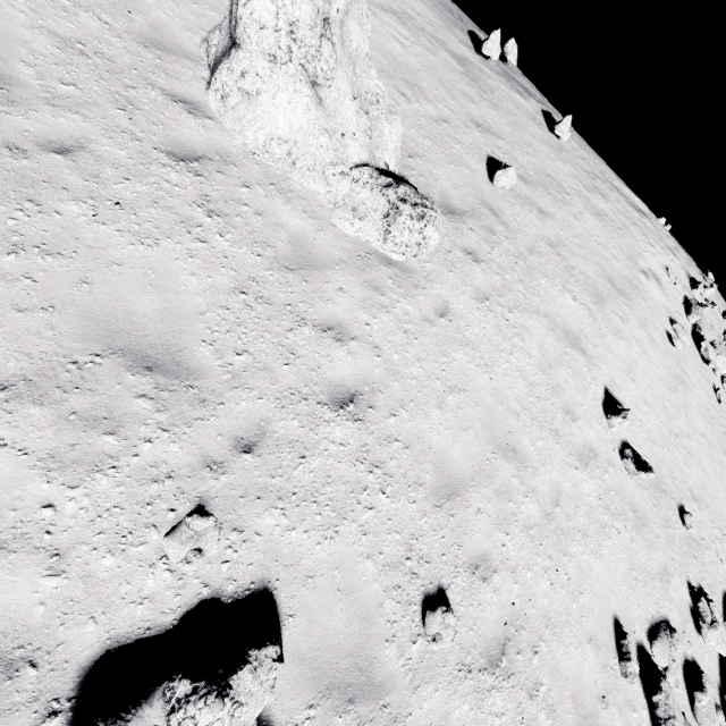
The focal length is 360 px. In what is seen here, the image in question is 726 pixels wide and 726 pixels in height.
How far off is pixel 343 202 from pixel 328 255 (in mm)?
1131

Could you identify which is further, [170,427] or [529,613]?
[529,613]

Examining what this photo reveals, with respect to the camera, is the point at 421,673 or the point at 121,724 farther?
the point at 421,673

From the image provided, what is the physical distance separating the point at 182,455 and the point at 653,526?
10.2 metres

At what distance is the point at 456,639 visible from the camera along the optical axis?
4.79 m

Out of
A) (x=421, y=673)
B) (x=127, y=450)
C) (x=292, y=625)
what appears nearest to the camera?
(x=127, y=450)

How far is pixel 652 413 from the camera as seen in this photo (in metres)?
10.4

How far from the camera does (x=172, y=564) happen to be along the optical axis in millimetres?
3432

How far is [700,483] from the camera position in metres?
10.6

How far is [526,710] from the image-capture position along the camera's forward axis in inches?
198

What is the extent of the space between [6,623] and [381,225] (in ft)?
21.1

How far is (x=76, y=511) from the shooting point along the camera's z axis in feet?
10.5

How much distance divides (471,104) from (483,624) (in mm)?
12686

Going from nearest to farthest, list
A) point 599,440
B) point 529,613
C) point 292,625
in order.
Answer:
1. point 292,625
2. point 529,613
3. point 599,440

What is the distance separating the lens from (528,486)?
6.56 meters

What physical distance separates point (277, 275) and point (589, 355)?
8.29m

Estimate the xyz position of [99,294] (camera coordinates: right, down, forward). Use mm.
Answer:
(-2842, -740, 3912)

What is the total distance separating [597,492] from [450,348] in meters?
4.59

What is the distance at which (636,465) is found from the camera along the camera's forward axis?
27.9 feet

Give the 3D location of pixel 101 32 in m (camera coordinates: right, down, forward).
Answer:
(-3.77, -4.77, 5.23)

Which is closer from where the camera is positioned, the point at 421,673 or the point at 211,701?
the point at 211,701

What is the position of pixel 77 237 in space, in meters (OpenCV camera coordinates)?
(-3.15, -1.38, 4.00)

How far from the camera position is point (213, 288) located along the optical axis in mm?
4645
